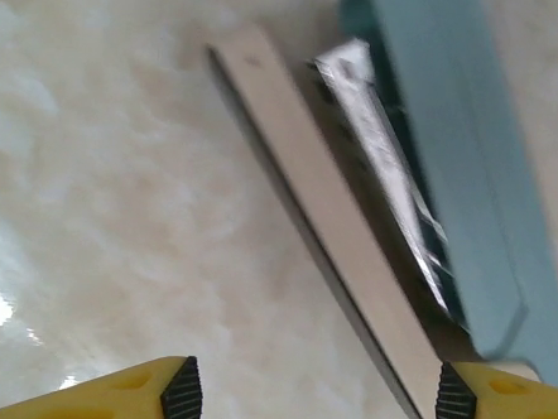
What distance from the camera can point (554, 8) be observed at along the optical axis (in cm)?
15.3

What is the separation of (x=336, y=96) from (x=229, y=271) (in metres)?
0.065

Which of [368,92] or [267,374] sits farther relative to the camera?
[267,374]

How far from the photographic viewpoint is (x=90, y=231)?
14.9 cm

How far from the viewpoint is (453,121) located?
0.119 m

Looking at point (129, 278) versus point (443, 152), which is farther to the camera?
point (129, 278)

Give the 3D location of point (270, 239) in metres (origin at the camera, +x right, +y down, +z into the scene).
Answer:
(-0.002, 0.009, 0.156)

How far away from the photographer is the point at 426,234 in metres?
0.134

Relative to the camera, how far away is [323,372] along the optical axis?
168 millimetres

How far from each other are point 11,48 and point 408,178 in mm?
112

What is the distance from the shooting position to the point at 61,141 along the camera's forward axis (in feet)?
0.470

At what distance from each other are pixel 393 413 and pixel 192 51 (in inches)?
5.46

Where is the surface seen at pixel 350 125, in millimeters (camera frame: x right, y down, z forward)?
(19, -22, 128)

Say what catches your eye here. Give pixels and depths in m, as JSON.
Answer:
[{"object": "crinkled silvery strip", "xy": [389, 165], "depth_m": 0.130}, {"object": "pale flat strip", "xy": [325, 200], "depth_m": 0.116}]

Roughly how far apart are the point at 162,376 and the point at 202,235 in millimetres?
73

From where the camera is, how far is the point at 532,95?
15.8cm

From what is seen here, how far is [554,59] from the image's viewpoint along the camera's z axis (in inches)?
6.15

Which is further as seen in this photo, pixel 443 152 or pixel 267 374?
pixel 267 374
